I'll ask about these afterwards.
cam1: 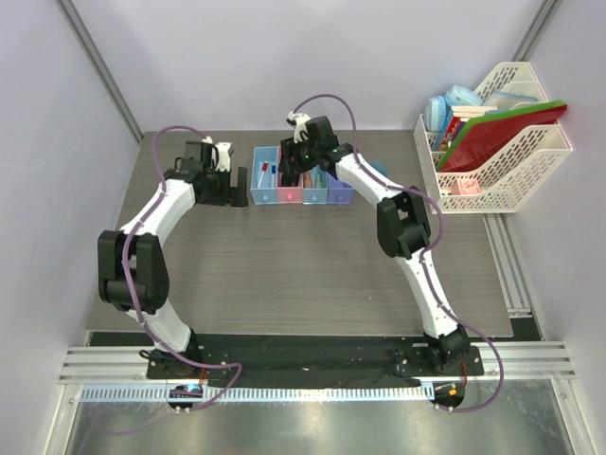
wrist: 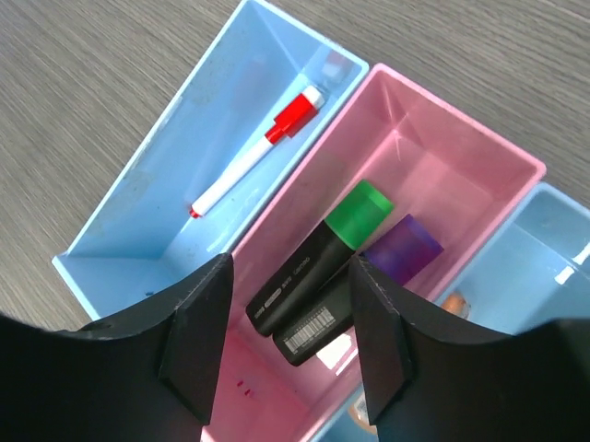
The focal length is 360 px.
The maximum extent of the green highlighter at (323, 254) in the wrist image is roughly 10.4cm.
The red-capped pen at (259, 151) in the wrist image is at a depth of 22.5cm.
